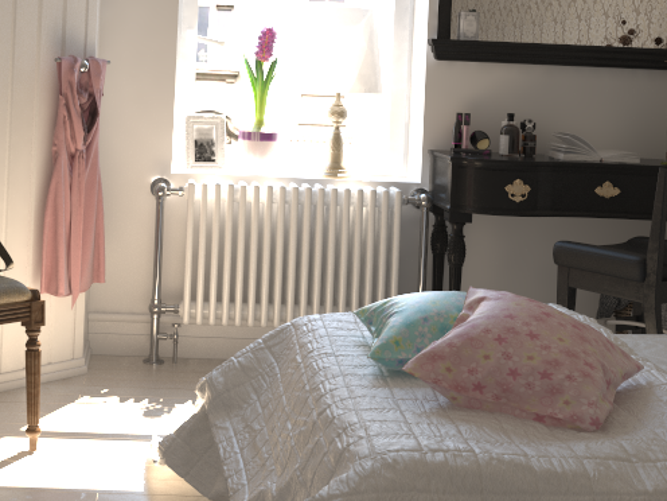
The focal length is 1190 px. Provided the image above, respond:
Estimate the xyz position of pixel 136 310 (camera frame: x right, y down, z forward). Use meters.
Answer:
(-0.74, 0.23, 4.52)

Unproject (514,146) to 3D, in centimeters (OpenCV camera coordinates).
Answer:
(65, -38, 441)

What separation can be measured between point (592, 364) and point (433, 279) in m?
2.38

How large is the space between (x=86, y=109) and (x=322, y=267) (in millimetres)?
1109

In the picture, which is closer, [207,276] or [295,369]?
[295,369]

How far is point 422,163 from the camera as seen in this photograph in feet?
15.0

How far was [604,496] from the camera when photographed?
191cm

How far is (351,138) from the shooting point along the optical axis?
4787 mm

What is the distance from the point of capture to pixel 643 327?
13.8 ft

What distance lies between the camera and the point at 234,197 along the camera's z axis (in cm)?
438

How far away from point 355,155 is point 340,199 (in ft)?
1.34

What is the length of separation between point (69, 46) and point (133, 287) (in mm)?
998

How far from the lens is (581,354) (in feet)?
7.32

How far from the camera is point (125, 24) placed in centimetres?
434

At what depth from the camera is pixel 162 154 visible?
4439 millimetres

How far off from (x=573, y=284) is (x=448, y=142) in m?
0.88

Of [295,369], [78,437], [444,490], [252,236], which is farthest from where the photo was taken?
[252,236]

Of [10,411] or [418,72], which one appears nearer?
[10,411]

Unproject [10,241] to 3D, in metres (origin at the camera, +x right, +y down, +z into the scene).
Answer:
(-1.07, -0.02, 3.89)

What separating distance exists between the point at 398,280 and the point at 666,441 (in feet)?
8.51

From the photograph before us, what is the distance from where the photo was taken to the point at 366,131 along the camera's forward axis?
479 centimetres

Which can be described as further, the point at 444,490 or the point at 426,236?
the point at 426,236

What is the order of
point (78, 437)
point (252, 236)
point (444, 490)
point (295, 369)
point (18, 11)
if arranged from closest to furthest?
point (444, 490) < point (295, 369) < point (78, 437) < point (18, 11) < point (252, 236)
